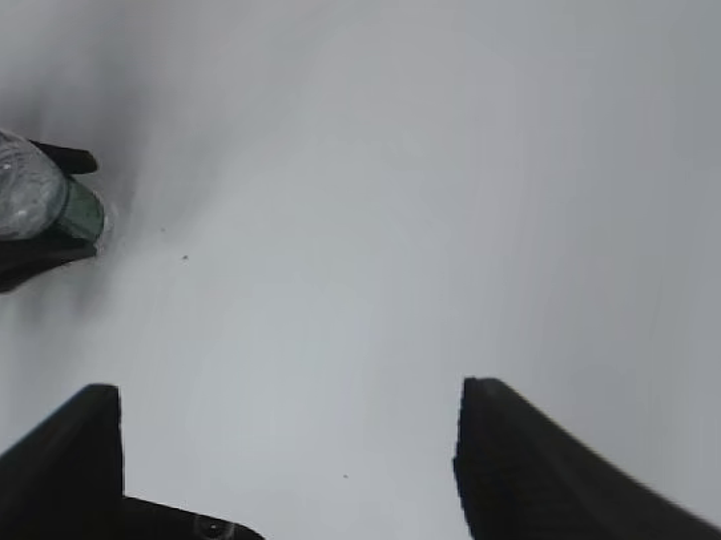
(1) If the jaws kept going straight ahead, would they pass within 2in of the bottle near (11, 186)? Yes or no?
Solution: No
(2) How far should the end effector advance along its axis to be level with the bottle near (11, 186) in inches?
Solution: In the gripper's forward direction, the gap from the tips to the bottle near (11, 186) measures 10.1in.
